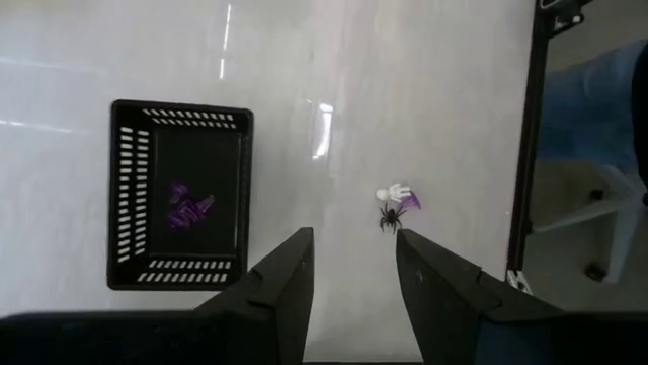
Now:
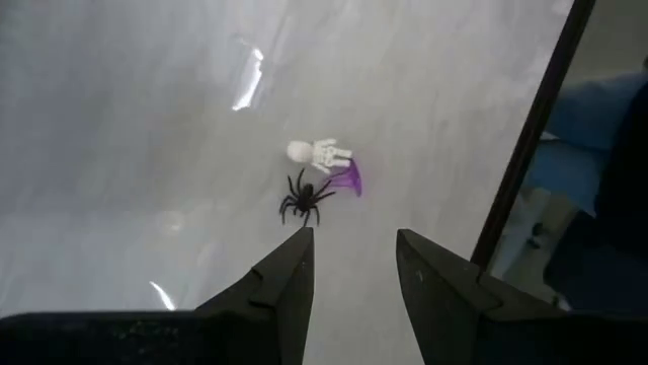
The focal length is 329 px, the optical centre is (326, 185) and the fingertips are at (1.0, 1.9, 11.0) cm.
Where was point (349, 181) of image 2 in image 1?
[413, 202]
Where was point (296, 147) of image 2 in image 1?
[380, 192]
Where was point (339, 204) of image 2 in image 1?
[410, 216]
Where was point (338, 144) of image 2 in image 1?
[402, 185]
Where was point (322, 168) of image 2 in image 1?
[396, 199]
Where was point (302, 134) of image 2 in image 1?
[381, 184]
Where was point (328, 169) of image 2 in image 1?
[400, 199]
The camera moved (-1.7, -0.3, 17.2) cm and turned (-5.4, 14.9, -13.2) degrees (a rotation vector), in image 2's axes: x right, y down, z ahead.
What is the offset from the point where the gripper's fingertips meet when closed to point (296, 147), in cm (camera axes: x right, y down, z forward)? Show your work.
Match in image 1: (380, 192)
Lens distortion: small
With the camera's turn undone = (380, 192) rotated by (5.4, -14.9, 13.2) degrees = (295, 163)
Disparity in y = 163 - 147 = 16 px
Pixels from centre = 163 - 185 = -22 px
Depth = (focal length × move down - pixels from centre × move ahead) / disparity = (329 × (-0.3) - (-22) × 17.2) / 16 = (-98.7 - (-378.4)) / 16 = 279.7 / 16 = 17.5 cm
Right of the camera = (x - centre x) × depth / focal length = (296 - 326) × 17.5 / 329 = -1.6 cm
Down from the camera = (y - centre y) × depth / focal length = (147 - 185) × 17.5 / 329 = -2.0 cm
From the fingertips = (right, down, depth) - fingertips = (-1.6, -2.0, 17.5) - (1.0, 1.9, 11.0) = (-2.6, -3.9, 6.5) cm
If I closed now, would that point be between the fingertips? no
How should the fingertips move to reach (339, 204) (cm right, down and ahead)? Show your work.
Match in image 1: (410, 216)
Lens distortion: small, but the point shifts too little to triangulate reliably
Depth ≈ 19.9 cm
Right of the camera = (x - centre x) × depth / focal length = (339 - 326) × 19.9 / 329 = 0.8 cm
Down from the camera = (y - centre y) × depth / focal length = (204 - 185) × 19.9 / 329 = 1.1 cm
From the fingertips = (right, down, depth) - fingertips = (0.8, 1.1, 19.9) - (1.0, 1.9, 11.0) = (-0.2, -0.8, 8.9) cm
If I closed now, would that point be between the fingertips? no
